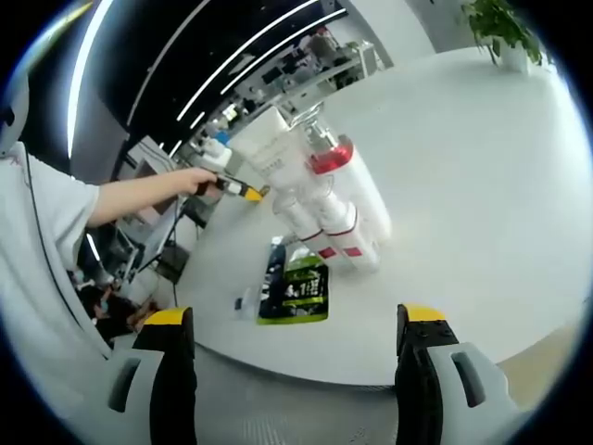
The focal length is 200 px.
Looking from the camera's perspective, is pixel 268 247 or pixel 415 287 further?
pixel 268 247

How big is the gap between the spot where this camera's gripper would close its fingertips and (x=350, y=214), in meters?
0.076

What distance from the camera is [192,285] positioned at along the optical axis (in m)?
0.487

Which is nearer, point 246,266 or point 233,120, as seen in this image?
point 246,266

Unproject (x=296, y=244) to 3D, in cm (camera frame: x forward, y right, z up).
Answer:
(31.2, 0.5, -3.4)

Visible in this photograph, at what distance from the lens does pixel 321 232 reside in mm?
176

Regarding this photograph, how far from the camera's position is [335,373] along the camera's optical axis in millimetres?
151

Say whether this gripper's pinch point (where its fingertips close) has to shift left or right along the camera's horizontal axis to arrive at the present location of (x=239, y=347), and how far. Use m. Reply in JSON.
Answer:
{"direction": "left", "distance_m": 0.094}

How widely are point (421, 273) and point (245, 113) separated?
4837 mm

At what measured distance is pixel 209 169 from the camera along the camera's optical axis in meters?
0.434

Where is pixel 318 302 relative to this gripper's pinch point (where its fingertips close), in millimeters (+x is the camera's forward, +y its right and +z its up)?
(93, 18, -40)

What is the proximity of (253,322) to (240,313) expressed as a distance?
41 millimetres

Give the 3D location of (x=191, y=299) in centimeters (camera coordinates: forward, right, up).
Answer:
(43.7, -26.9, -20.2)

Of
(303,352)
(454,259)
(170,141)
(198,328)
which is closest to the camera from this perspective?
(454,259)

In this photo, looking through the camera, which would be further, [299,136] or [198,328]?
[198,328]

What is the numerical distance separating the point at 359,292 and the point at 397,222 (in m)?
0.098

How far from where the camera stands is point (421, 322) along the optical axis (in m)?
0.073

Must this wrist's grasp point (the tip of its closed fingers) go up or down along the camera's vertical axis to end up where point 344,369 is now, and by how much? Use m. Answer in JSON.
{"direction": "down", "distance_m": 0.089}

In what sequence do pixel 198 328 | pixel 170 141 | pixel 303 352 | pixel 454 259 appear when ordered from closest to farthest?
pixel 454 259
pixel 303 352
pixel 198 328
pixel 170 141

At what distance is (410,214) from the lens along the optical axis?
0.703ft

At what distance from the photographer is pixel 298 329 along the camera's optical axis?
213mm

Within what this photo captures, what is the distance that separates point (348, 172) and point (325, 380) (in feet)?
0.662

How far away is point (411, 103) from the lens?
0.369 metres

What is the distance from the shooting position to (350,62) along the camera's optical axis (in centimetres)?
193.5

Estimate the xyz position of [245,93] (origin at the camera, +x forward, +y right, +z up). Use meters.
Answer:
(3.732, -1.133, 3.011)

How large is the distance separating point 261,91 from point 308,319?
4.798m

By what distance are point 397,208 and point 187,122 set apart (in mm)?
5019
